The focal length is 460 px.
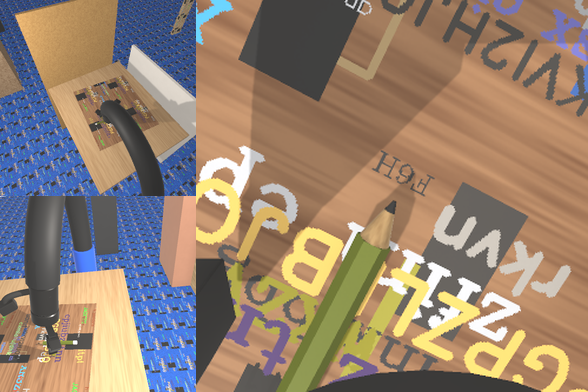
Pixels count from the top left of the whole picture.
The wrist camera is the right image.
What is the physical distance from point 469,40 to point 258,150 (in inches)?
2.58

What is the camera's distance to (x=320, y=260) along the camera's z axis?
5.45 inches

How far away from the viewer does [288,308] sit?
0.468ft

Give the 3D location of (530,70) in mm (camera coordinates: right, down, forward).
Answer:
(37, -34, 122)

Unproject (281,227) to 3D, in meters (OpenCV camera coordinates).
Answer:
(-0.032, 0.009, 0.137)

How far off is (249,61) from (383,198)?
5.2cm

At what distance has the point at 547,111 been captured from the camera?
0.124 meters

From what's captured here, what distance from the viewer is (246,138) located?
0.132m

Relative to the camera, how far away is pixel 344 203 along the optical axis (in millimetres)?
134

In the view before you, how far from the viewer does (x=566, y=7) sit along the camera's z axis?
0.386 feet

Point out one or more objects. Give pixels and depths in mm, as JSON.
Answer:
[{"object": "pencil", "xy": [337, 307], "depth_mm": 131}]

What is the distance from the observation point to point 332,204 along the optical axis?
13.4 centimetres

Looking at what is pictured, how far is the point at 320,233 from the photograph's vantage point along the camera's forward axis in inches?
5.37
